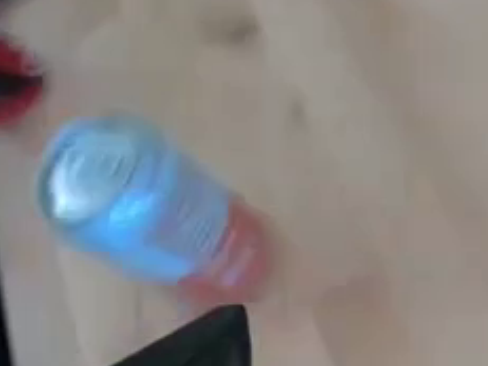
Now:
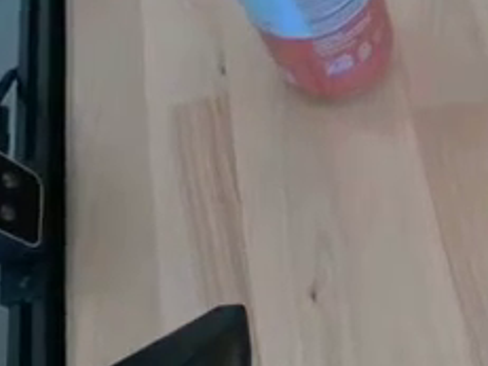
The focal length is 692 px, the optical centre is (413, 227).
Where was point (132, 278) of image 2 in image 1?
out of view
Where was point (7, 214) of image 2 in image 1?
out of view
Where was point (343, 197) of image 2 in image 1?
out of view
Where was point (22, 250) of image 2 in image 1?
out of view
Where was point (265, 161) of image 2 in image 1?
out of view
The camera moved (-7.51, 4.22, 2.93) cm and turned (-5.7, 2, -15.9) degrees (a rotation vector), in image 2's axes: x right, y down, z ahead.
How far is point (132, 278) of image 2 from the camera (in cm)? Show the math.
Match in image 1: out of view, so can't triangulate
Estimated depth ≈ 34.1 cm
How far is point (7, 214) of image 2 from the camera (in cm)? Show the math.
Match in image 1: out of view, so can't triangulate
Estimated depth ≈ 32.1 cm
